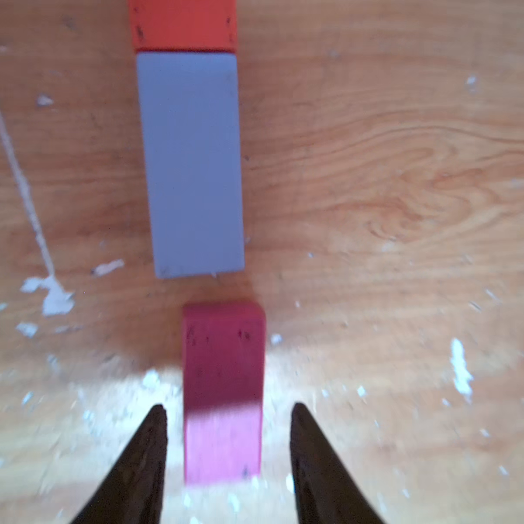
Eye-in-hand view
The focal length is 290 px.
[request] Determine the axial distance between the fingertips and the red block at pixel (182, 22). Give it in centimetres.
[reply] 3.9 centimetres.
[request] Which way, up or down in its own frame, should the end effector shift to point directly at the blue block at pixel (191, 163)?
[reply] Up.
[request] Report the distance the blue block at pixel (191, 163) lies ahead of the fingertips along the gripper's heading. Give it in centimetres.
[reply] 2.7 centimetres.
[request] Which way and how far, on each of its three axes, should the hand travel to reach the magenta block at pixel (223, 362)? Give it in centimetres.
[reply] Left by 0.2 centimetres, up by 1.4 centimetres and forward by 0.9 centimetres.
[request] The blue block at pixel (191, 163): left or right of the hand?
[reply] Left.
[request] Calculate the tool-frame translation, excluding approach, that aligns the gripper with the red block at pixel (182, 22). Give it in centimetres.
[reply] Left by 1.3 centimetres and up by 10.5 centimetres.
